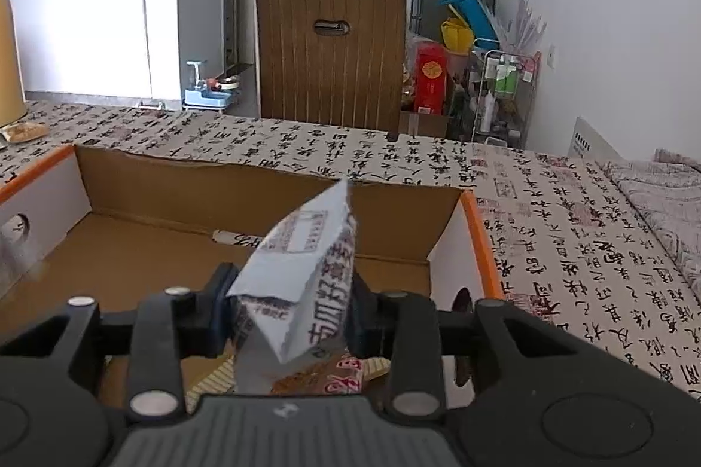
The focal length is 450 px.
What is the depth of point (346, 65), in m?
1.11
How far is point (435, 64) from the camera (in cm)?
173.5
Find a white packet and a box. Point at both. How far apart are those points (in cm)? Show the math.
White packet: pixel (293, 286), depth: about 10.4 cm
Box: pixel (118, 226), depth: about 37.0 cm
Gap across the image: about 15.2 cm
Depth gap = 37.0 - 10.4 = 26.6 cm
Total distance = sqrt(gap across the image^2 + depth gap^2) = sqrt(15.2^2 + 26.6^2) = 30.6 cm
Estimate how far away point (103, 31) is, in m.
2.77
